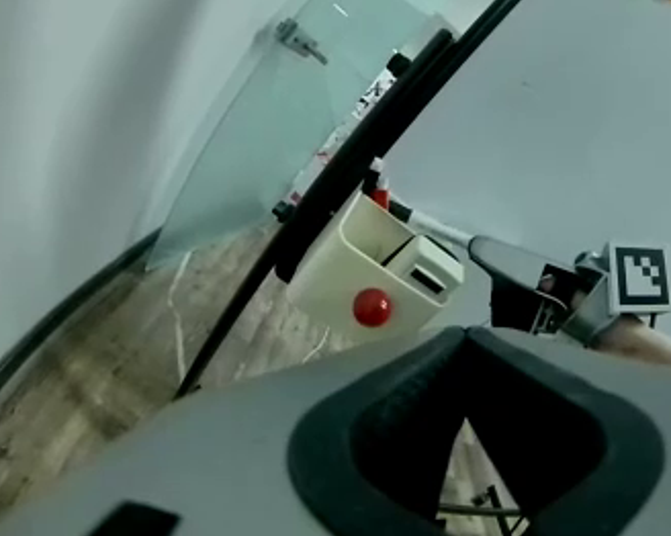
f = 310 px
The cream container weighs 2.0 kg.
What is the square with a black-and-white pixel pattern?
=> A fiducial marker
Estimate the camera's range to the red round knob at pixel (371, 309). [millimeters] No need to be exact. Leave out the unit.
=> 253
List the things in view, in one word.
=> container, floor, glass, wall, marker, gripper
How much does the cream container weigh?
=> 2.0 kg
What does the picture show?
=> A tilted close-up view past dark gripper fingers shows a cream container with a red ball-like spot on its front, with a glass panel and wood-look floor behind.
